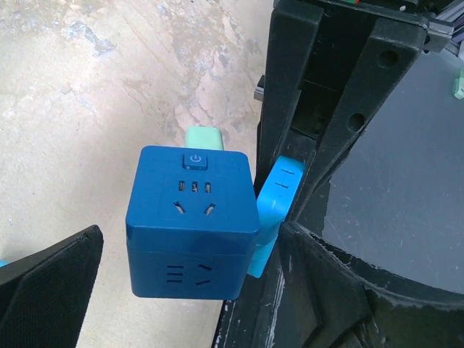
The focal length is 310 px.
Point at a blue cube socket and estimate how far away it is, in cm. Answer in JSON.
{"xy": [192, 221], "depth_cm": 13.1}
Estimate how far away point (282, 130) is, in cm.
16.6
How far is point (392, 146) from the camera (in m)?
0.532
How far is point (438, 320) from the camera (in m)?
0.048
